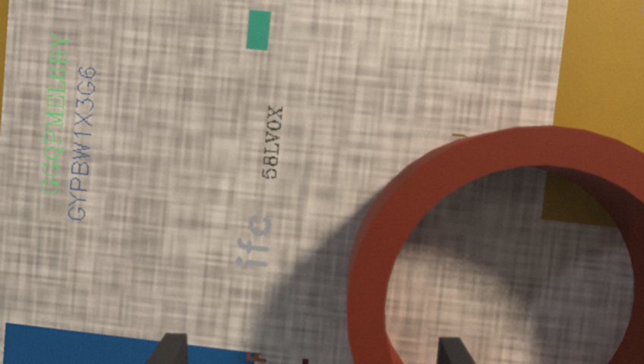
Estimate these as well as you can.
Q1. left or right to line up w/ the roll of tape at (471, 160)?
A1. Right

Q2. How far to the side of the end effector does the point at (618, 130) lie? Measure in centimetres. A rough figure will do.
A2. 9 centimetres to the right

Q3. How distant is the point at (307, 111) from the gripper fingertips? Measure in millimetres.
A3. 69 millimetres

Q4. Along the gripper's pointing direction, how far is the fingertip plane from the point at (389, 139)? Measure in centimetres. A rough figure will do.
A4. 3 centimetres

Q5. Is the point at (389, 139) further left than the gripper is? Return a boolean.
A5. False

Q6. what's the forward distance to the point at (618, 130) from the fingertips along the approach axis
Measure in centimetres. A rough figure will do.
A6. 3 centimetres

